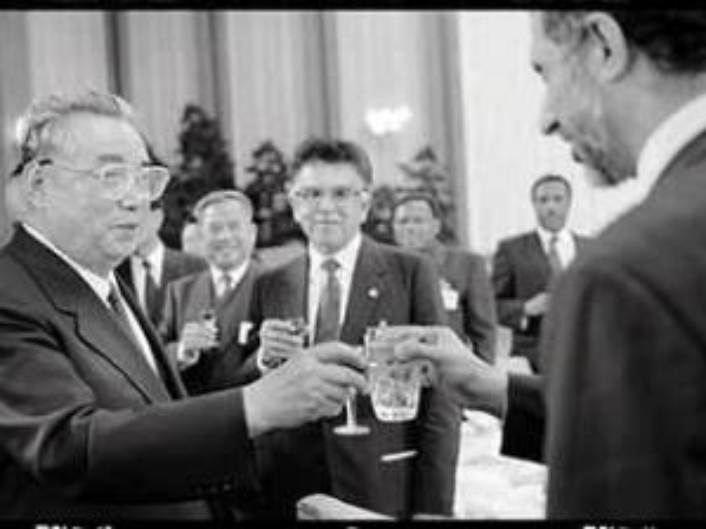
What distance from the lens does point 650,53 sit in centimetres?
120

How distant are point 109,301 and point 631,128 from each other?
936 mm

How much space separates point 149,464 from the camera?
1584 millimetres

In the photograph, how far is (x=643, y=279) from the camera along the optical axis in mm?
994

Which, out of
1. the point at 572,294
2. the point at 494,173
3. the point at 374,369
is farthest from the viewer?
the point at 494,173

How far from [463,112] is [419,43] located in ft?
3.83

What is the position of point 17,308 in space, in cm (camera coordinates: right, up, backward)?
(-47, -6, -164)

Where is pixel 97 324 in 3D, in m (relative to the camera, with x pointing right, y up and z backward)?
(-0.38, -0.09, -1.73)

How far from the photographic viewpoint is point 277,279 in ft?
10.3

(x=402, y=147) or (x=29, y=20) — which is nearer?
(x=29, y=20)

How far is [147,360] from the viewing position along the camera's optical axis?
1.81m

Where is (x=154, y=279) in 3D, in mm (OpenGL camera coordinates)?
(-857, -66, -5047)

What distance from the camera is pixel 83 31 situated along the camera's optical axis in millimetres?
9220

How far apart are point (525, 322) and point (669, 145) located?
405 centimetres

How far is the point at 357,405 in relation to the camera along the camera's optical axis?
111 inches

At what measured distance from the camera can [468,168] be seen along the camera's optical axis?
334 inches

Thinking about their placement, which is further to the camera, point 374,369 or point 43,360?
point 374,369

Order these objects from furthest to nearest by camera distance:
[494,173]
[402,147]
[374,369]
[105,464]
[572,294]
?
[402,147], [494,173], [374,369], [105,464], [572,294]

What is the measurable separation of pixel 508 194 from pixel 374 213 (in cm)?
198

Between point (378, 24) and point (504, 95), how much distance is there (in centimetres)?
324

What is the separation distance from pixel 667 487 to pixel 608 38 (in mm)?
461

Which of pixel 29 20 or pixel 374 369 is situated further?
pixel 29 20

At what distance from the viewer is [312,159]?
3.30 meters
